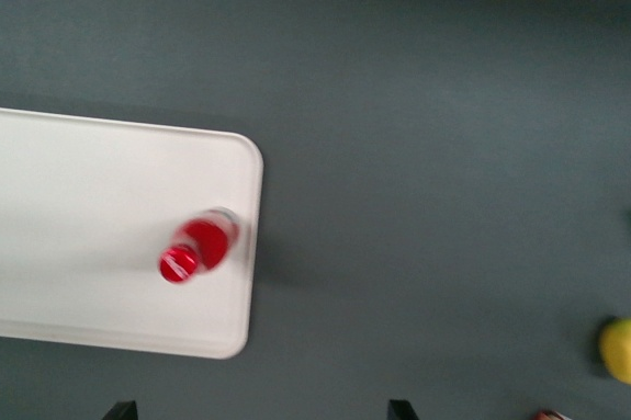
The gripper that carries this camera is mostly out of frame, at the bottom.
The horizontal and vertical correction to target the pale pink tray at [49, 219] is 0.261 meters to the left and 0.061 meters up.
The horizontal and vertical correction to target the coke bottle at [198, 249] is 0.059 meters to the left and 0.042 meters up.
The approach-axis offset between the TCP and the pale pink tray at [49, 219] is 0.335 meters.
